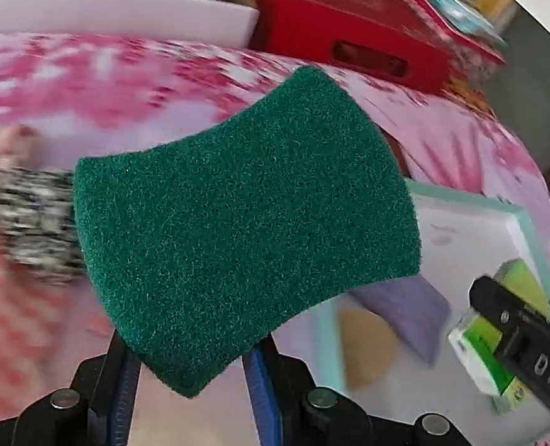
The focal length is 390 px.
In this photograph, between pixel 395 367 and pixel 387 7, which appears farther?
pixel 387 7

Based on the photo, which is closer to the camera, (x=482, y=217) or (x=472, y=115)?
(x=482, y=217)

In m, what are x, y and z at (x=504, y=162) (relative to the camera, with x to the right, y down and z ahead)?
(0.339, -0.085, 0.487)

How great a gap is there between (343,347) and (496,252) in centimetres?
24.4

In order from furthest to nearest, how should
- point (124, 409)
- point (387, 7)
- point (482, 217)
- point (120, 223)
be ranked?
point (387, 7), point (482, 217), point (120, 223), point (124, 409)

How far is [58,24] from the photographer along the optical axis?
1.072ft

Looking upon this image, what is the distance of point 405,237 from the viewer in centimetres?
11.2

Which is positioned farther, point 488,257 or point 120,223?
point 488,257

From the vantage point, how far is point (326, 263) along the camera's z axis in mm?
106

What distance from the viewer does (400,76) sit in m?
0.568

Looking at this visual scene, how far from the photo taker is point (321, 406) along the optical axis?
7.6cm

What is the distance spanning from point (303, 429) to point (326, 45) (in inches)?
20.26

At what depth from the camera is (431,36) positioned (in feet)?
1.918

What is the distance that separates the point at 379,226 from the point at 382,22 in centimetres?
51.9

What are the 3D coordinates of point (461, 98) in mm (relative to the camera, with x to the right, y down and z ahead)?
(368, -232, 655)

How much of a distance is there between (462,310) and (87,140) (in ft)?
1.096

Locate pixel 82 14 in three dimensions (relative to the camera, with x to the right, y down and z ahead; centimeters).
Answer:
(-19.1, -22.5, 32.9)

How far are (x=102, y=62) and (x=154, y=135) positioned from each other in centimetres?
10.7

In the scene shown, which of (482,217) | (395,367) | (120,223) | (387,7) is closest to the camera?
(120,223)

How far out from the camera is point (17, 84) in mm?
259

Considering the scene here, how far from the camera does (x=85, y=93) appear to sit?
0.280m

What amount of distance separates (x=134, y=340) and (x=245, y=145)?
6.1 centimetres

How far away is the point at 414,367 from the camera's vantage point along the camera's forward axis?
254mm
